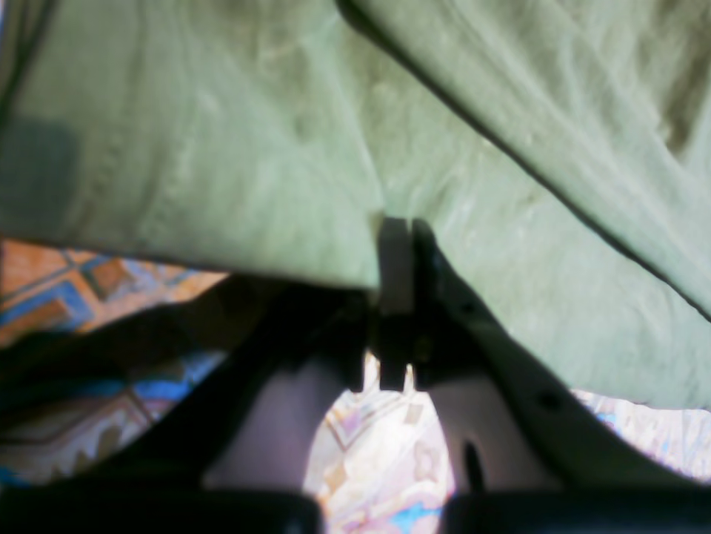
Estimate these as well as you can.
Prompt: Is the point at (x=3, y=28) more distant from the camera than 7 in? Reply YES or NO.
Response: NO

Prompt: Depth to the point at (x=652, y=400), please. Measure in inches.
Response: 9.2 in

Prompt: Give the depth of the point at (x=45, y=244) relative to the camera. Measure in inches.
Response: 3.2 in

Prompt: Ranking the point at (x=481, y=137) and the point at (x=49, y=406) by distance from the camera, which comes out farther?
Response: The point at (x=481, y=137)

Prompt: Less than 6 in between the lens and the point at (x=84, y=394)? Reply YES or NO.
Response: YES

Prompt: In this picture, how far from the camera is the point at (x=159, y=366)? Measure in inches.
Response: 3.8 in

